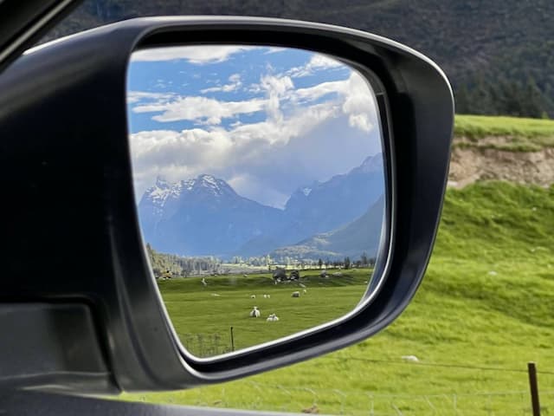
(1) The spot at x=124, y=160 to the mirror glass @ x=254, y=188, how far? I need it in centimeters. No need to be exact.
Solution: 16 cm.
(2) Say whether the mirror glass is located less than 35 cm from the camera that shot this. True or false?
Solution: False.
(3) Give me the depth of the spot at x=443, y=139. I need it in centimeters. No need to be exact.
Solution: 71 cm.
